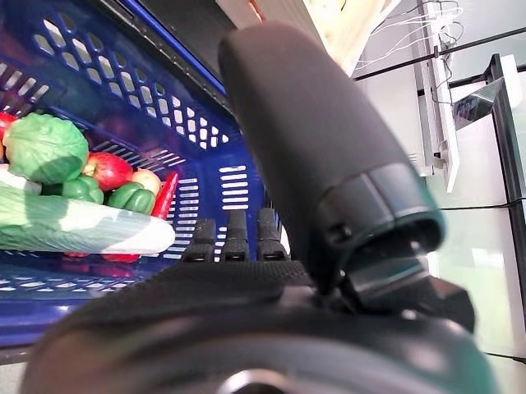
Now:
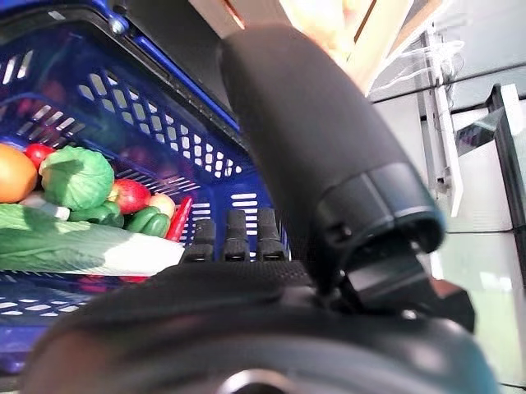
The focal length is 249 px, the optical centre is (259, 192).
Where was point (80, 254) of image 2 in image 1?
[52, 230]
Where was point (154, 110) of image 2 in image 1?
[123, 65]
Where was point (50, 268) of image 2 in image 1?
[19, 245]
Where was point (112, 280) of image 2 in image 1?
[94, 259]
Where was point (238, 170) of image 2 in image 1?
[225, 139]
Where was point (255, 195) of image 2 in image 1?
[244, 167]
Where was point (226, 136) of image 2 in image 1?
[208, 97]
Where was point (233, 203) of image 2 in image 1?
[221, 177]
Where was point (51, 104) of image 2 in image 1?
[7, 62]
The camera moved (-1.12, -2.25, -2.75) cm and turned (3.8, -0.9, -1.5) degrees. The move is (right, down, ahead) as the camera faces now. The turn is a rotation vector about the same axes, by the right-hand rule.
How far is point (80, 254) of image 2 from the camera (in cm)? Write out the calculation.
In image 1: (52, 230)
Lens distortion: small
With the camera's turn undone = (52, 230) rotated by (-3.8, 0.9, 1.5) degrees = (55, 241)
Parallax in x = 55 − 80 = -25 px
Pixels from centre = 55 − 259 = -204 px
Depth = (focal length × move right − pixels from centre × move ahead) / parallax = (249 × (-1.12) − (-204) × (-2.75)) / (-25) = (-278.88 − 561) / (-25) = -839.88 / (-25) = 33.6 cm
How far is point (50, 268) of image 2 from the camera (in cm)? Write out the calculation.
In image 1: (19, 245)
Lens distortion: small
With the camera's turn undone = (19, 245) rotated by (-3.8, 0.9, 1.5) degrees = (21, 255)
Parallax in x = 21 − 50 = -29 px
Pixels from centre = 21 − 259 = -238 px
Depth = (focal length × move right − pixels from centre × move ahead) / parallax = (249 × (-1.12) − (-238) × (-2.75)) / (-29) = (-278.88 − 654.5) / (-29) = -933.38 / (-29) = 32.2 cm
